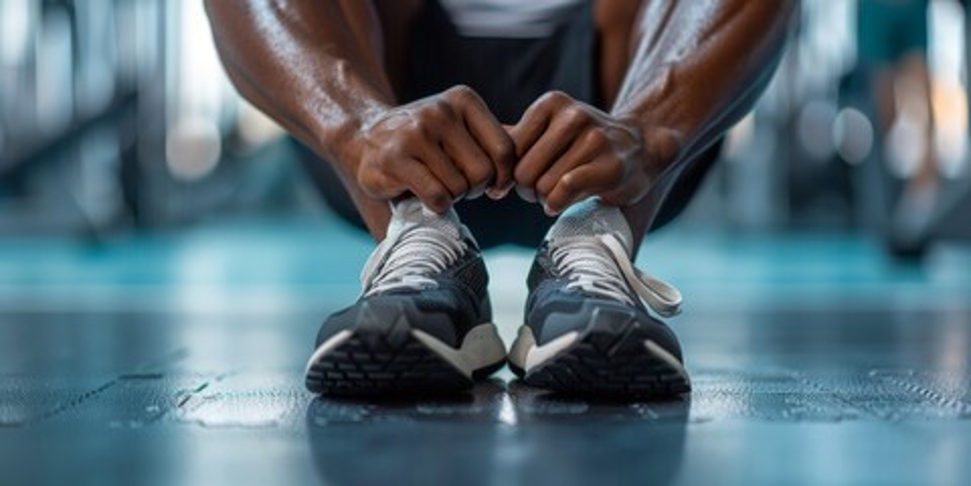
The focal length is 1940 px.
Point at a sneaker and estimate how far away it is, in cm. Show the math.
Location: (413, 314)
Edges: (355, 393), (470, 235)
Span in pixels = sqrt((470 - 355)^2 + (393 - 235)^2) = 195 px
Real span ≈ 13.1 cm
Depth = focal length * real span / span in pixels = 1940 * 13.1 / 195 = 130.3 cm
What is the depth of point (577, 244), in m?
1.38
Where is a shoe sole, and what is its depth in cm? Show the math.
Location: (401, 361)
Edges: (306, 369), (504, 355)
Span in pixels = sqrt((504 - 306)^2 + (369 - 355)^2) = 198 px
Real span ≈ 13.2 cm
Depth = focal length * real span / span in pixels = 1940 * 13.2 / 198 = 129.3 cm
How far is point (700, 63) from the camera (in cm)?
146.8
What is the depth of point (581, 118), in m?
1.32
